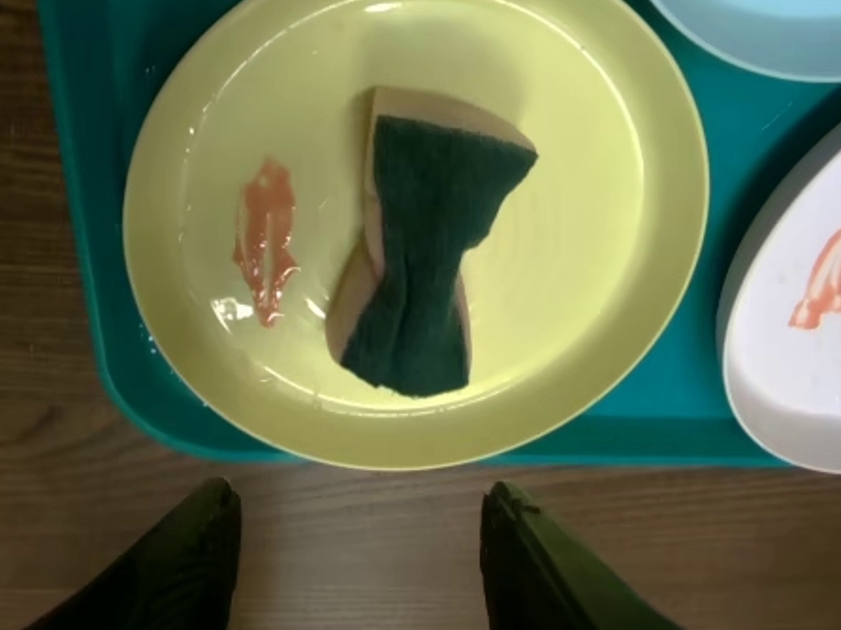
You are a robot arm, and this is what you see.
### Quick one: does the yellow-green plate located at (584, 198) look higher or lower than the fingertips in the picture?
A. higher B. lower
A

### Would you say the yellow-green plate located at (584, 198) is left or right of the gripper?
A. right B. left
A

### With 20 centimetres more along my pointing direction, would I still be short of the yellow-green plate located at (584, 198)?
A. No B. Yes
A

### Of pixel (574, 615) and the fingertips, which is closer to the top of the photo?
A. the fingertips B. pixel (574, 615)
A

